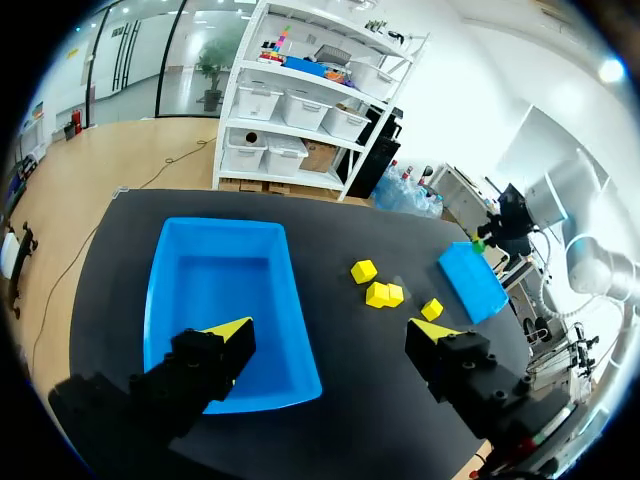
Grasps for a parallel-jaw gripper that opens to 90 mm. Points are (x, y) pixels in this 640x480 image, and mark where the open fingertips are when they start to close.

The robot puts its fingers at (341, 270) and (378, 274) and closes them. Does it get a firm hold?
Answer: Yes

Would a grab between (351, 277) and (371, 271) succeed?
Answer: Yes

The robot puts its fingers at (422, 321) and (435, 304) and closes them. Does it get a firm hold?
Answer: Yes

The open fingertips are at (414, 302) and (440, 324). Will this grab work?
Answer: Yes

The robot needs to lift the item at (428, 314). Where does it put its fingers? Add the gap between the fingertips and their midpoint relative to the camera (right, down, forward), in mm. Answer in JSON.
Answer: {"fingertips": [[420, 303], [437, 319]], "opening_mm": 54, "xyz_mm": [206, 139, 387]}

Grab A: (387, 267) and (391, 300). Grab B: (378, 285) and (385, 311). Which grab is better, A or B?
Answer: B

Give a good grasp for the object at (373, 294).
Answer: [[382, 280], [389, 318]]

